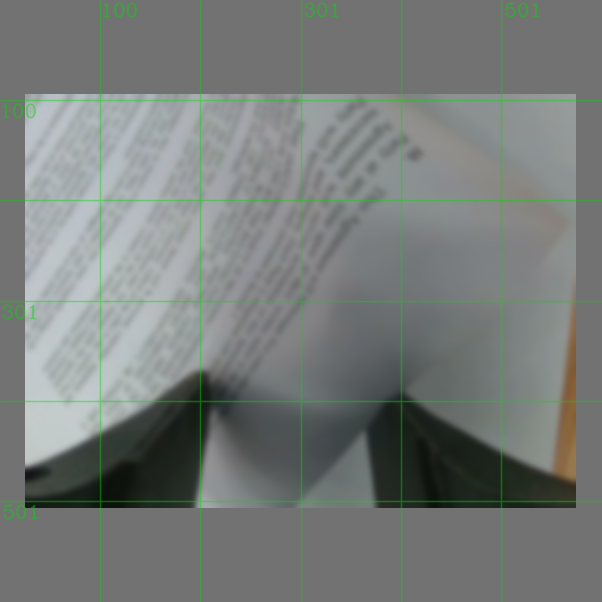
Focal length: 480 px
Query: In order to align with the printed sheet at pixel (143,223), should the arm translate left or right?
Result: The answer is left.
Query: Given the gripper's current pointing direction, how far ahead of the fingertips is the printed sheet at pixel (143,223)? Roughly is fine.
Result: 6 cm in the pointing direction.
